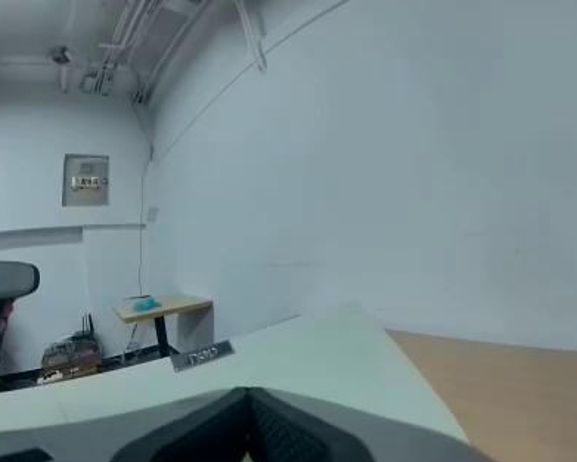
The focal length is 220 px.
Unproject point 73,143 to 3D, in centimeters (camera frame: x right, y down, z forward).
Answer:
(-209.6, -101.1, 162.2)

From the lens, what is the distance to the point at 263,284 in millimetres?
1117

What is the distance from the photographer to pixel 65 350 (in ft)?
3.769

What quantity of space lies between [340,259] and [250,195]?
1.962 feet

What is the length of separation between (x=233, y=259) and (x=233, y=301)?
0.876 feet

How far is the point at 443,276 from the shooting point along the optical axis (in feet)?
2.082

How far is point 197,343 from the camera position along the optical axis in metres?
1.608

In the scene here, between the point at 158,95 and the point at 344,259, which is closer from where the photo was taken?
the point at 344,259

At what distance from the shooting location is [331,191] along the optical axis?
35.40 inches

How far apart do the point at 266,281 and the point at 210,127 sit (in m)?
1.131

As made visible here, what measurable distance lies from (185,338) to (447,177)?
216.3 centimetres

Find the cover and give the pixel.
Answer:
(334, 353)

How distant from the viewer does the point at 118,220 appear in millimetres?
1908

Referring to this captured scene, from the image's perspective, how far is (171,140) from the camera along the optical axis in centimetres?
185.9

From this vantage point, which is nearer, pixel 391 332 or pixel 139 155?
pixel 391 332

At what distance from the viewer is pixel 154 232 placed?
2138mm

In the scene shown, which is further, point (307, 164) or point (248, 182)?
point (248, 182)

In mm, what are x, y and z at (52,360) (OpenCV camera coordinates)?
(-1896, 978, 985)
